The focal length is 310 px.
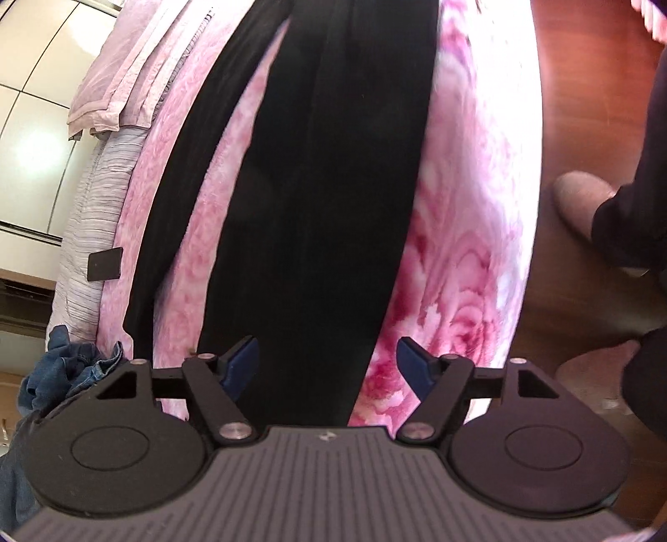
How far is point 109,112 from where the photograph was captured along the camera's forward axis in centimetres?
57.4

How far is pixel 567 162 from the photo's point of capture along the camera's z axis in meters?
0.535

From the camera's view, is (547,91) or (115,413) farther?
(547,91)

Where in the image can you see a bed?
(467, 217)

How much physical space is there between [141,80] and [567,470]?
0.957m

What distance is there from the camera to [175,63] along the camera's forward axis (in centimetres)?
61.3

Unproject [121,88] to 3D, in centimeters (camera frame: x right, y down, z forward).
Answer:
(-54.4, -48.8, 55.7)

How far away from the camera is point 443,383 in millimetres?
81

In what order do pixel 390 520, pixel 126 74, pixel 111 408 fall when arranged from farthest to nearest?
1. pixel 126 74
2. pixel 111 408
3. pixel 390 520

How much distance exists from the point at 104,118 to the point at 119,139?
0.083 m

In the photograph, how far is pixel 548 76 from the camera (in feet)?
1.828

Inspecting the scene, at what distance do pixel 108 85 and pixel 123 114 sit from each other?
0.348 ft

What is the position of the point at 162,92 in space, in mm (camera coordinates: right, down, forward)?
(-451, -492, 635)

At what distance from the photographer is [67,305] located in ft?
2.210

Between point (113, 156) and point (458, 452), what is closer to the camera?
point (458, 452)

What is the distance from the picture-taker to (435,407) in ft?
0.229

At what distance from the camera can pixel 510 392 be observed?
7.1 centimetres
